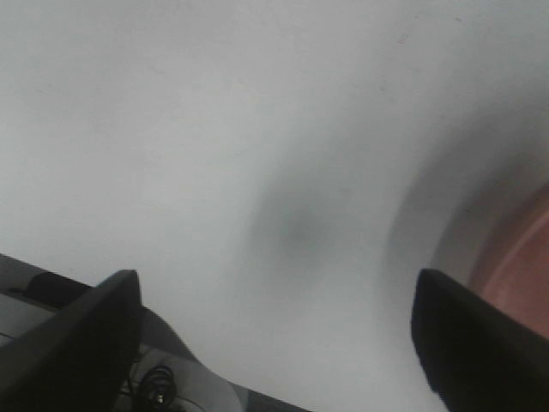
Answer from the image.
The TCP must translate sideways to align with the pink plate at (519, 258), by 12 centimeters to the right.
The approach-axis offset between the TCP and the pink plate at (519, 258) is 7 centimeters.
